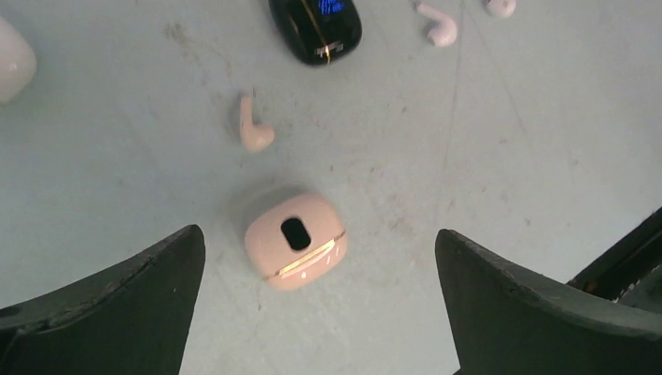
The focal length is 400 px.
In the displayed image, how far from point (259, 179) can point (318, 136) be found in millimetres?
43

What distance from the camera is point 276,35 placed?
0.233 m

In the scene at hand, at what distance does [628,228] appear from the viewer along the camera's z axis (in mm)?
306

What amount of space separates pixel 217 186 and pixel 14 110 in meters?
0.106

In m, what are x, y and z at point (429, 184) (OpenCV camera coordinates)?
(0.063, -0.002, 0.260)

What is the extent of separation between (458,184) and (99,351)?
0.750 ft

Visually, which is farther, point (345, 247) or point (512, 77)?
point (512, 77)

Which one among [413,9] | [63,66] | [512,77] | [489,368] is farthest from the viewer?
[512,77]

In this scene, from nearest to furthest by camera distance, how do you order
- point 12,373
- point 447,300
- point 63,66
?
point 12,373 < point 447,300 < point 63,66

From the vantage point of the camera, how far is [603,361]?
6.3 cm

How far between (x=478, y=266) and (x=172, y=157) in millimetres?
170

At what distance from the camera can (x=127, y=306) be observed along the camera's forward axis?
0.096m

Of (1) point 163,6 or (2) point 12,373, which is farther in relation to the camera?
(1) point 163,6

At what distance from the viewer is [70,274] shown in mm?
204

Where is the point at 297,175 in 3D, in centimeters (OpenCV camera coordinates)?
(-2.0, -0.7, 23.7)

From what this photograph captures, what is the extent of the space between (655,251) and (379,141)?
0.249 meters

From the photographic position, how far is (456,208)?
0.266 m

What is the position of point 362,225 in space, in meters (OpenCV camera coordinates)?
(0.019, 0.023, 0.248)

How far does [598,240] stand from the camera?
29.9 centimetres

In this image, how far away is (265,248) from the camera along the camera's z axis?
8.28 inches

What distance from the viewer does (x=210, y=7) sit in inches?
8.78

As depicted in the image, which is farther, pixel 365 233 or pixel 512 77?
pixel 512 77

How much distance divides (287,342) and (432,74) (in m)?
0.189
